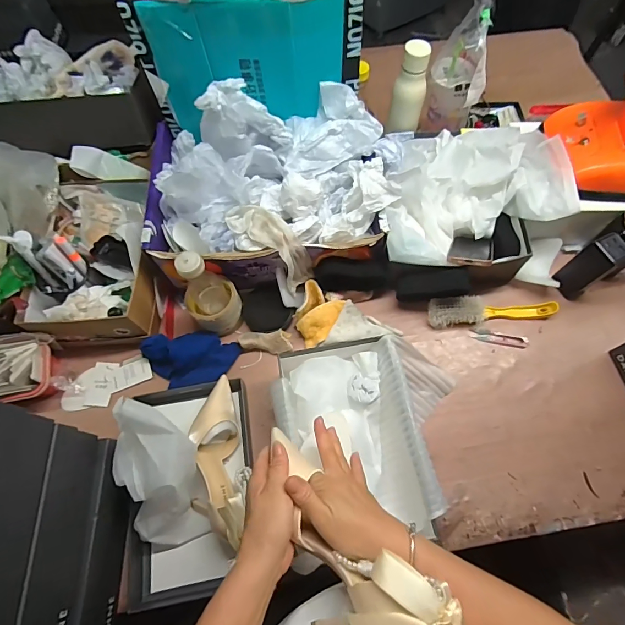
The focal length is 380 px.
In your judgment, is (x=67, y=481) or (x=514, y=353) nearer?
(x=67, y=481)

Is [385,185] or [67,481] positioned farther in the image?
[385,185]

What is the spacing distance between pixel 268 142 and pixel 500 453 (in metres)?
0.682

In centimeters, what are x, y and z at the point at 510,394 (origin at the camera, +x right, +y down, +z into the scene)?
(34.5, 14.3, 64.4)

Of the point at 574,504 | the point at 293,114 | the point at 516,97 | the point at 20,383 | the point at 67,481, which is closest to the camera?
the point at 67,481

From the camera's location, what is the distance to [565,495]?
572mm

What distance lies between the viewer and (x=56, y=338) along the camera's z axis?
68.7cm

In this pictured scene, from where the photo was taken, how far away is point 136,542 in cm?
57.0

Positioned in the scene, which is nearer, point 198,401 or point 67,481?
point 67,481

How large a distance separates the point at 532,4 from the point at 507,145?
924 millimetres

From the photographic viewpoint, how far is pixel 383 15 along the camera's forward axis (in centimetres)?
196.1

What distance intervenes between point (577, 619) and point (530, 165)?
0.886 m

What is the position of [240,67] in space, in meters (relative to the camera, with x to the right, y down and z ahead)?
(-0.116, -0.401, 0.648)

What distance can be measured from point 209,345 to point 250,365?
0.266ft

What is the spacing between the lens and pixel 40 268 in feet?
2.207

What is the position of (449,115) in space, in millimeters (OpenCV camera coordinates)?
(276, -391, 767)

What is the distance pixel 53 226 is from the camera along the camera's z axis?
29.57 inches

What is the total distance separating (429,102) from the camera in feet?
2.547

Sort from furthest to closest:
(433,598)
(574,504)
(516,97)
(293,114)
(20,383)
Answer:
(516,97), (293,114), (20,383), (574,504), (433,598)

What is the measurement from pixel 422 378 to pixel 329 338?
175mm

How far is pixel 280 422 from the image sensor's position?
56.2 cm

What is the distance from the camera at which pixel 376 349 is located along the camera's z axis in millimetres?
617

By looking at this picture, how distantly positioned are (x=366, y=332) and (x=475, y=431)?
24.9 cm
